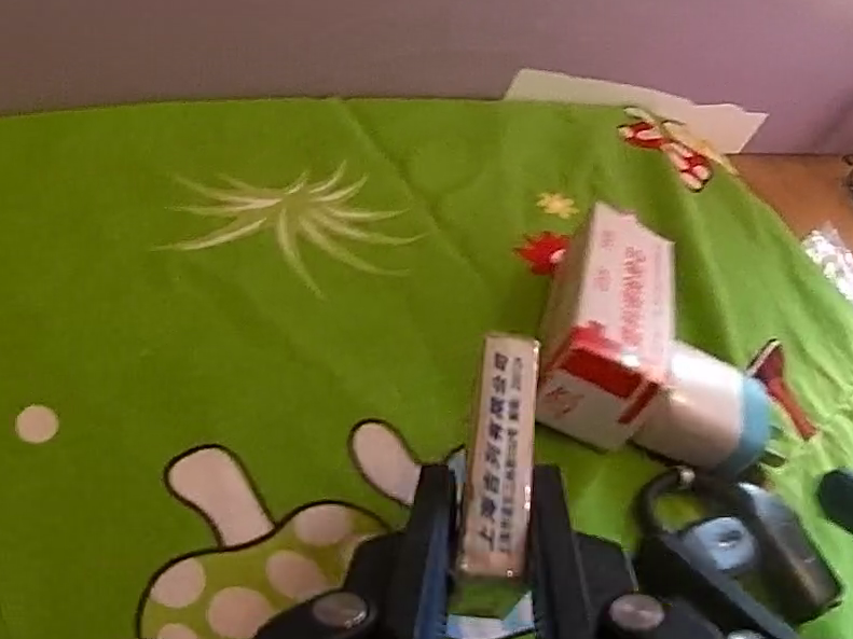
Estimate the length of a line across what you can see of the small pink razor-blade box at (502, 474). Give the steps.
Real size ~ 1.1 cm
Endpoints: (466, 471), (531, 478)
Size in the image = sqrt((531 - 466)**2 + (478 - 471)**2) = 65 px
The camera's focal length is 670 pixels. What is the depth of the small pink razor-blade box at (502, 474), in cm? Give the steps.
Distance from the camera = focal length * real size / size in the image = 670 * 1.1 / 65 = 11.3 cm
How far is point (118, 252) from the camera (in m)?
0.155
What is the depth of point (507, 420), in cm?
11.6
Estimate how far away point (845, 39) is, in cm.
47.9
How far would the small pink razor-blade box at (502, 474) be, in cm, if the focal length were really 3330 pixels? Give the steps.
Distance from the camera = focal length * real size / size in the image = 3330 * 1.1 / 65 = 56.4 cm
